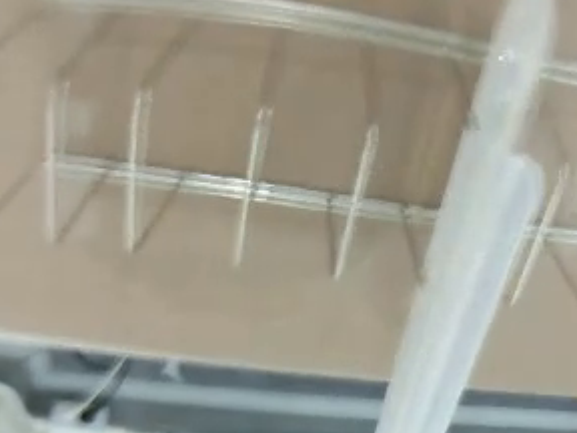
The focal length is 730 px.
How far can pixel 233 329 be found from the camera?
1.366ft

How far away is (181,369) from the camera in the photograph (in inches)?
63.40

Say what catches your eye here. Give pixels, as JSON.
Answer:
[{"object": "wire rack", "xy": [251, 191]}, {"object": "spare clear lid", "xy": [471, 251]}]

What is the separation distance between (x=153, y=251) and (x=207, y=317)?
0.051 m

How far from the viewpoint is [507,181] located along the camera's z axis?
17.6 cm

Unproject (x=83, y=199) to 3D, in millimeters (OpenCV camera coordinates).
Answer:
(-109, -11, 378)

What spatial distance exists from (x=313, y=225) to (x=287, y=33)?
0.336ft

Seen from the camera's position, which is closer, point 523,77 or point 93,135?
point 523,77

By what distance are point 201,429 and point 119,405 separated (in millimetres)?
199

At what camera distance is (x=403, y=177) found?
0.362 m

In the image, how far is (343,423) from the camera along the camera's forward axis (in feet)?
5.446

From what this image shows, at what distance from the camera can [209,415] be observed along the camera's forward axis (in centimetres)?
164.6

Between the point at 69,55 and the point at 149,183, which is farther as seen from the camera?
the point at 149,183

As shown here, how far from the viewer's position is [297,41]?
331mm

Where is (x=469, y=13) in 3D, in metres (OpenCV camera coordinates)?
(0.080, -0.094, 0.319)

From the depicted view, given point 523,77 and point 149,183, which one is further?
point 149,183

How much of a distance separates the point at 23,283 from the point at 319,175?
0.184m

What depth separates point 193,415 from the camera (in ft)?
5.390
